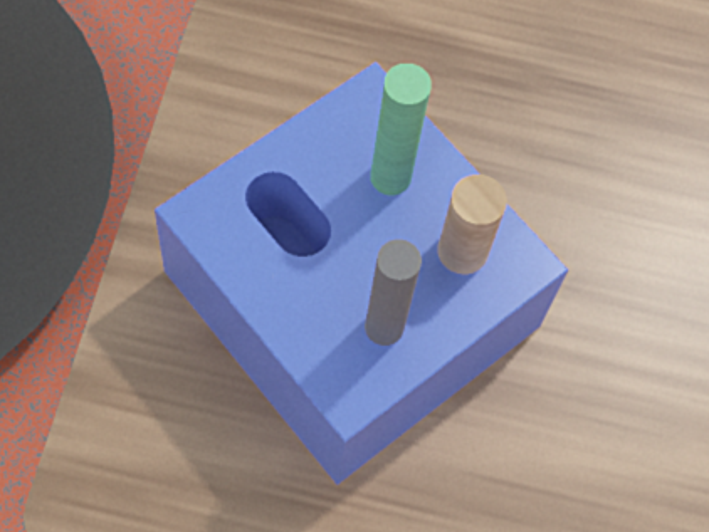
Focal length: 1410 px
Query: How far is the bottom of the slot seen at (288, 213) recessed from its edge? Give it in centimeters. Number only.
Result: 3.3
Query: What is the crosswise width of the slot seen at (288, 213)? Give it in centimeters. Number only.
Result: 1.8
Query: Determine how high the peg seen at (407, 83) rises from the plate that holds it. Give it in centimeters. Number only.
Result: 5.7
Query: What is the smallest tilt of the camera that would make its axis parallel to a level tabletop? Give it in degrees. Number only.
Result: 66
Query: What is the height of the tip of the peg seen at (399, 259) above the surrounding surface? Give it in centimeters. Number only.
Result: 5.1
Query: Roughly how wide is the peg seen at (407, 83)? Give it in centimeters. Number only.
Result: 1.3
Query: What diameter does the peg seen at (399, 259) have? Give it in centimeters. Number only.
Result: 1.2
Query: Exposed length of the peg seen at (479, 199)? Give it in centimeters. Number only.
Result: 3.6
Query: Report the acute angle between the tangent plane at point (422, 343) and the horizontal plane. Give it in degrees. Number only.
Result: 0
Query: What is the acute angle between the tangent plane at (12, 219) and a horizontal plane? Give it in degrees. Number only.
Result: 22
